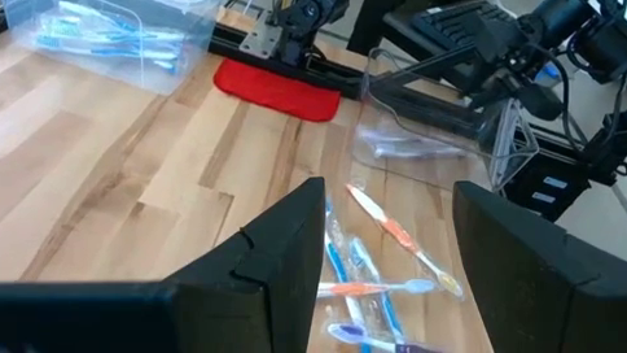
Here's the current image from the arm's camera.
jaw tips to the toothbrush at (369,205) forward along the gripper's pointing direction	0.358 m.
Up or down in image to aim the fingers at the toothbrush at (369,205)	Down.
